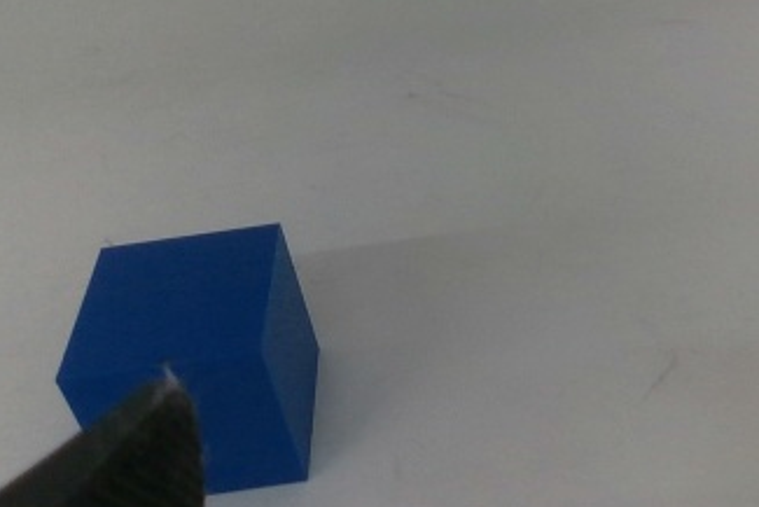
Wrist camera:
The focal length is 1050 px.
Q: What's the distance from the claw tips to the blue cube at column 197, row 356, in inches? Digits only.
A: 5.7
